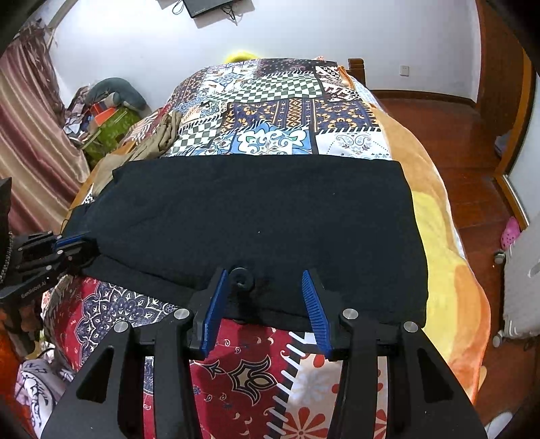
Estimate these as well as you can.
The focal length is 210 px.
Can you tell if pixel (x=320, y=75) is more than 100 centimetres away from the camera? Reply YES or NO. NO
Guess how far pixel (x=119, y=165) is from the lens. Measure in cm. About 46.4 centimetres.
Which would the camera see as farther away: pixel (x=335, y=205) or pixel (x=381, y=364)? That would be pixel (x=335, y=205).
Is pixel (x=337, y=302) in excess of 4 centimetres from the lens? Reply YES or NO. YES
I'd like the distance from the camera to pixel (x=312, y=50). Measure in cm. 105.3 centimetres from the camera.
